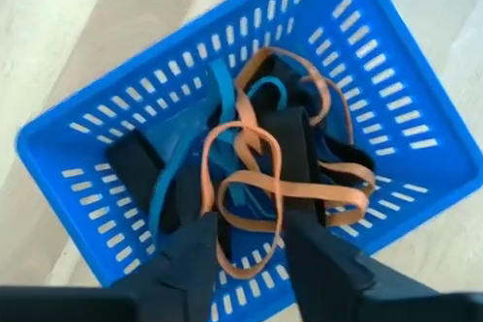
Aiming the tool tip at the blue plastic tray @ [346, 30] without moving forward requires 0.046 m right and 0.068 m up.
